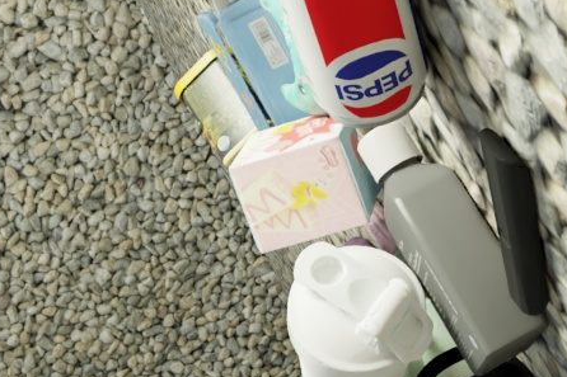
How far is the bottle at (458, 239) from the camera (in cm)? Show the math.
Endpoints: (394, 121), (512, 357)
Physical span ~ 17.7 cm
Span in pixels = sqrt((512 - 394)**2 + (357 - 121)**2) = 264 px
Focal length ~ 1170 px
Distance = focal length * physical span / span in pixels = 1170 * 17.7 / 264 = 78.4 cm
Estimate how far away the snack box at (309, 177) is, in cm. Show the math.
Endpoints: (244, 215), (369, 173)
Physical span ~ 10.6 cm
Span in pixels = sqrt((369 - 244)**2 + (215 - 173)**2) = 132 px
Distance = focal length * physical span / span in pixels = 1170 * 10.6 / 132 = 94.0 cm
